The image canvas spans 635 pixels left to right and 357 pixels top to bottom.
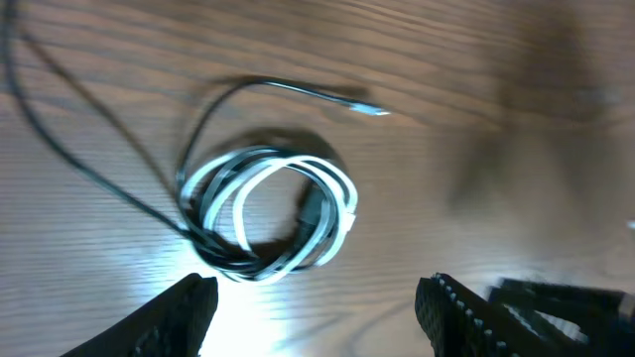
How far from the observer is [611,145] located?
1.333 ft

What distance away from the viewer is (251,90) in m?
0.232

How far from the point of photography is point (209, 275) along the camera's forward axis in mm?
253

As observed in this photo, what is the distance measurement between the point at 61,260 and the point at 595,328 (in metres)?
0.342

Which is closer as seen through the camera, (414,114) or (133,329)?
(133,329)

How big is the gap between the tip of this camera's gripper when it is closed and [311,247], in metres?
0.168

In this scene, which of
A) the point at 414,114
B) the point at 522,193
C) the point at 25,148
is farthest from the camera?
the point at 522,193

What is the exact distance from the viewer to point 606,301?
0.209 m

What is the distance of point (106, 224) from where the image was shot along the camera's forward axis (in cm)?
21.8

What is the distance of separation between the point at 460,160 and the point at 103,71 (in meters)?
0.304

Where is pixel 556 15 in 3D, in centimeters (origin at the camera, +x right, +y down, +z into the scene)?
(23.8, -16.5, 32.2)

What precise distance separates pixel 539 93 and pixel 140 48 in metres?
0.372

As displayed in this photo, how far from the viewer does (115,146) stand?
0.209m

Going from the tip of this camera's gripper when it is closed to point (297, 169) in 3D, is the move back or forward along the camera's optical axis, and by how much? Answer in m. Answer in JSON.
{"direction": "forward", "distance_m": 0.157}

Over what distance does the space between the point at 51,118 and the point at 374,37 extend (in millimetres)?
229

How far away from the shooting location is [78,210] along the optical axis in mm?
210

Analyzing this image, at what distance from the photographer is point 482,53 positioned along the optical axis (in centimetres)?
29.9

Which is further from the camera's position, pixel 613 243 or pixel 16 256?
pixel 613 243

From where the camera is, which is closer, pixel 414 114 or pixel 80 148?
pixel 80 148

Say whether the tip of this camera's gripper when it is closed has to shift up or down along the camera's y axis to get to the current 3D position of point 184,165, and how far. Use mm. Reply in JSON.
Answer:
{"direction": "up", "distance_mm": 44}

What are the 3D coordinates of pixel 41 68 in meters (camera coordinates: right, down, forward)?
(-0.163, -0.064, 0.186)

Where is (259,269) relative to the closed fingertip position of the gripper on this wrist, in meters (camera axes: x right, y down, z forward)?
(-0.047, 0.038, 0.162)

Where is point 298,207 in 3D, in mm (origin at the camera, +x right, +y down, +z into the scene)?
(-18, 24, 267)

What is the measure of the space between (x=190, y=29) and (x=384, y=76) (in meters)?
0.151

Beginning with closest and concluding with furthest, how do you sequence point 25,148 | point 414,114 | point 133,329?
1. point 133,329
2. point 25,148
3. point 414,114

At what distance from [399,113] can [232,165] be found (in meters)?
0.149

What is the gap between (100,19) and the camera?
191 millimetres
